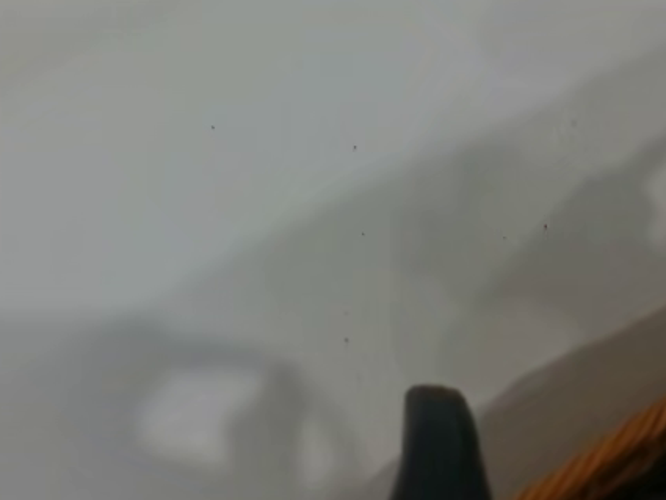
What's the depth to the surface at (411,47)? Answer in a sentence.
The camera sees the surface at (411,47) at a depth of 38.6 centimeters.

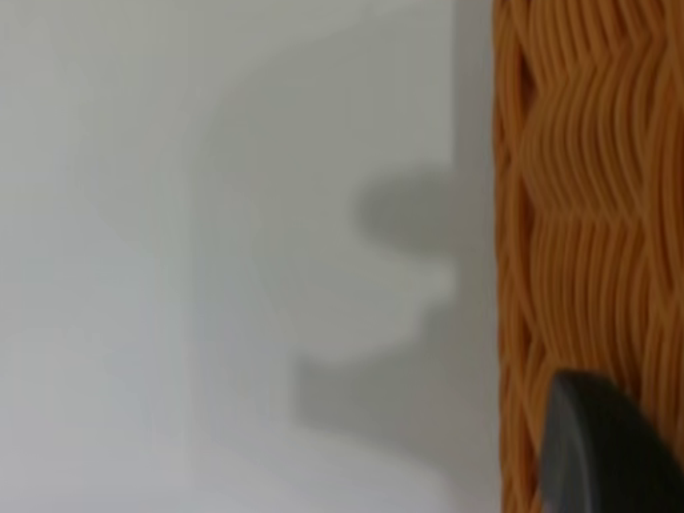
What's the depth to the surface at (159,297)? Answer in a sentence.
The camera sees the surface at (159,297) at a depth of 32.7 centimeters.

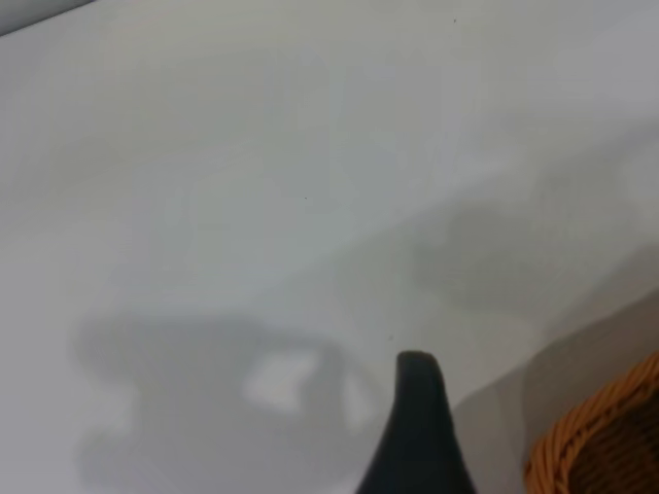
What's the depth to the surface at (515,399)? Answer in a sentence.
The camera sees the surface at (515,399) at a depth of 36.7 centimeters.

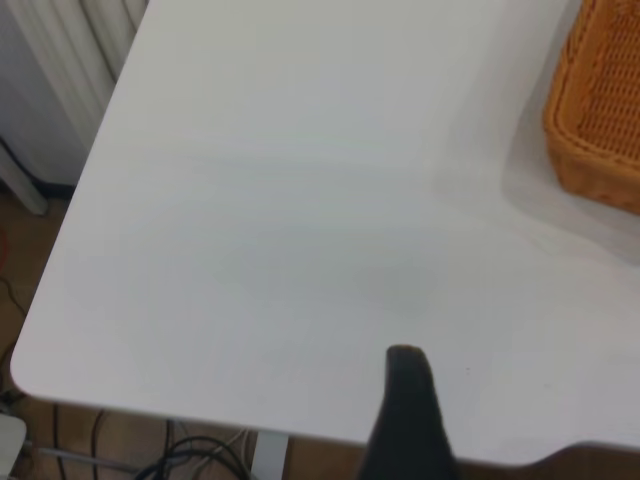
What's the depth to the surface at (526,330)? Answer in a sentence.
The camera sees the surface at (526,330) at a depth of 49.6 centimeters.

